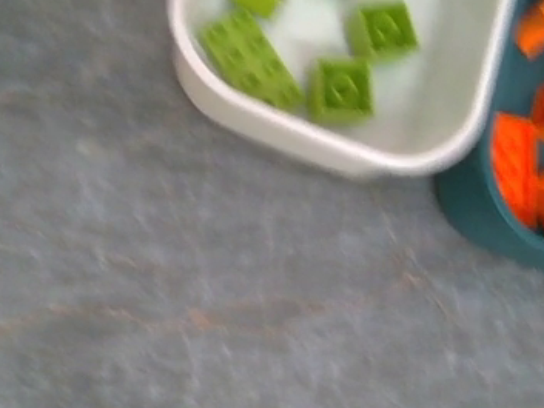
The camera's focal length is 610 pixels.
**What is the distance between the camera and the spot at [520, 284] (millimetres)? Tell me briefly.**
In this image, the depth of the spot at [520, 284] is roughly 372mm.

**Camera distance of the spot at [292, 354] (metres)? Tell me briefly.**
The depth of the spot at [292, 354] is 0.323m.

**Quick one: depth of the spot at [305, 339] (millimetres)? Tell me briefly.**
Measured from the camera, the spot at [305, 339] is 327mm away.

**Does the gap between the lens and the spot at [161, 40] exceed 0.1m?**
yes

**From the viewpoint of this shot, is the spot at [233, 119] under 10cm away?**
no

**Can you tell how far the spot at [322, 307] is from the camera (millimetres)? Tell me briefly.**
The depth of the spot at [322, 307] is 333mm.

